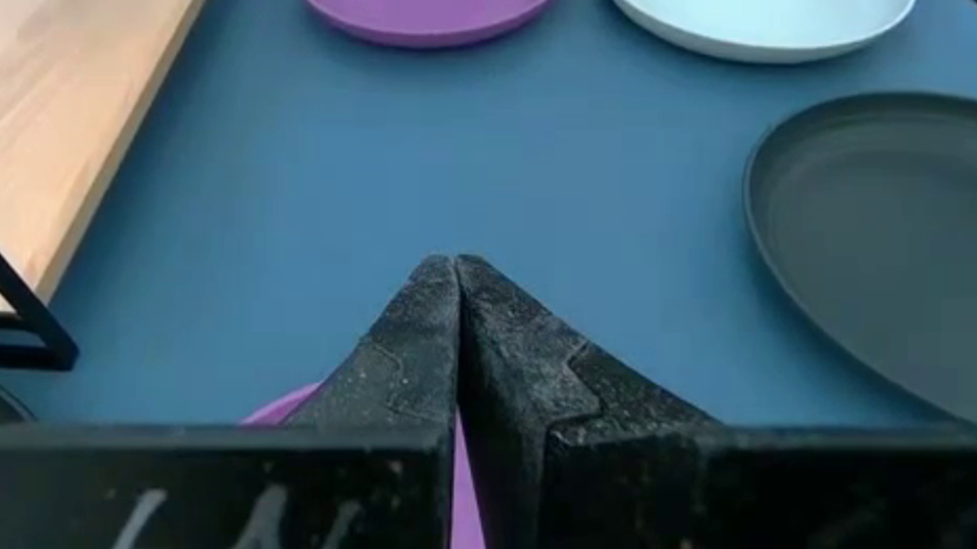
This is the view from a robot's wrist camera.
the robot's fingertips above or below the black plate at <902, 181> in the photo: below
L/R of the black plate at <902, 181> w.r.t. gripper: right
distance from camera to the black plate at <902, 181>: 34.5 centimetres
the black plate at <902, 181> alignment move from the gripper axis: 25.0 centimetres right, 6.3 centimetres down
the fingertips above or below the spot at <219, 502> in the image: above
